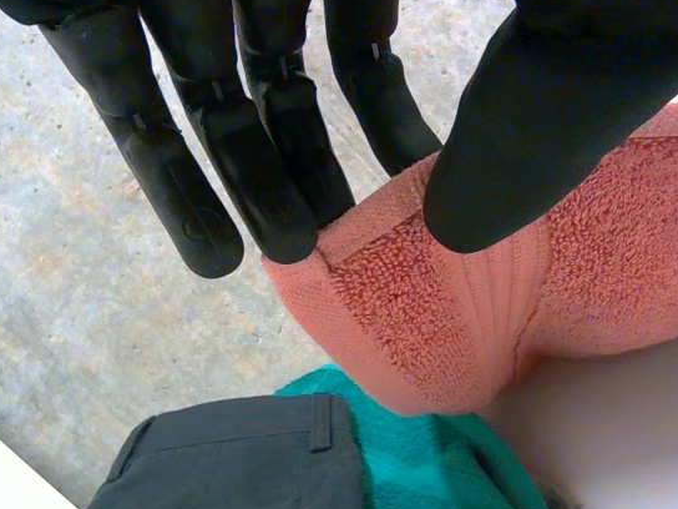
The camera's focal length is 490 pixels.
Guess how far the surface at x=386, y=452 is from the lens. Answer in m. about 0.302 metres
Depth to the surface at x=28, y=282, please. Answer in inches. about 23.0 inches
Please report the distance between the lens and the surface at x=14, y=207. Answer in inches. about 23.1 inches
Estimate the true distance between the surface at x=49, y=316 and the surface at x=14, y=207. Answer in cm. about 13.7 centimetres
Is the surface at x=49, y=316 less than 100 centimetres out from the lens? yes
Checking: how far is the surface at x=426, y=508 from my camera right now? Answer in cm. about 23.8 centimetres
